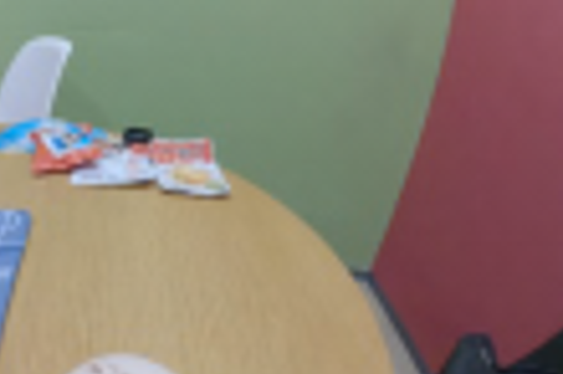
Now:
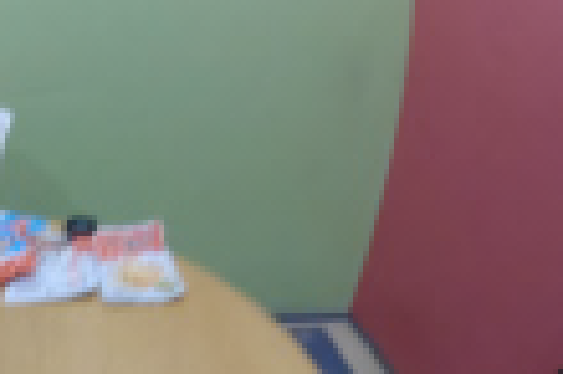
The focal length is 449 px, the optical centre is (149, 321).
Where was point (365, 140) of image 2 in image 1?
[401, 109]
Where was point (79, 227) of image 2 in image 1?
[136, 136]
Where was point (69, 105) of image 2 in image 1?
[122, 42]
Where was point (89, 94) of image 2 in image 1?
[142, 35]
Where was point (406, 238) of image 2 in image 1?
[432, 206]
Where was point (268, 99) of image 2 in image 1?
[312, 58]
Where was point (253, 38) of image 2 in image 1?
[302, 0]
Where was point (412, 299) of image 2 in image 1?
[431, 265]
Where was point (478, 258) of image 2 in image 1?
[497, 232]
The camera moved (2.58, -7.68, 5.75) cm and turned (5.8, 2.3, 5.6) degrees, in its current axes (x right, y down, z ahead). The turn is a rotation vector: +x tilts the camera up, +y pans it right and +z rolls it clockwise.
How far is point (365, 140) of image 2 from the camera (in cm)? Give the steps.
Match in image 1: (401, 109)
Lens distortion: too large to triangulate
Estimated depth ≈ 130.4 cm
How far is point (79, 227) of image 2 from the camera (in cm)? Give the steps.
Match in image 1: (136, 136)
Lens distortion: too large to triangulate
Estimated depth ≈ 56.0 cm
